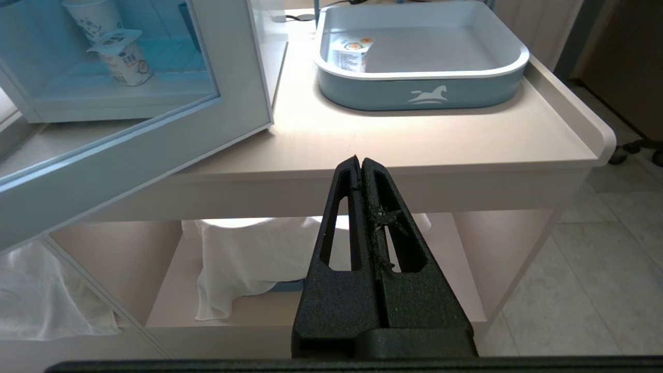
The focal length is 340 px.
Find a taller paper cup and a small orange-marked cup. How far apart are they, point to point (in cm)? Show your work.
Taller paper cup: pixel (94, 18), depth ≈ 53.3 cm
Small orange-marked cup: pixel (354, 54), depth ≈ 54.0 cm
Difference across the image ≈ 41.6 cm
Depth difference = 54.0 - 53.3 = 0.7 cm
Total distance = sqrt(difference across the image^2 + depth difference^2) = sqrt(41.6^2 + 0.7^2) = 41.6 cm
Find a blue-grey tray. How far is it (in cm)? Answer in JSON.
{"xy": [419, 94], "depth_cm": 50.2}
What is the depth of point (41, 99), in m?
0.50
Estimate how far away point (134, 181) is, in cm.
40.3
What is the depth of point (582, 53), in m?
2.05
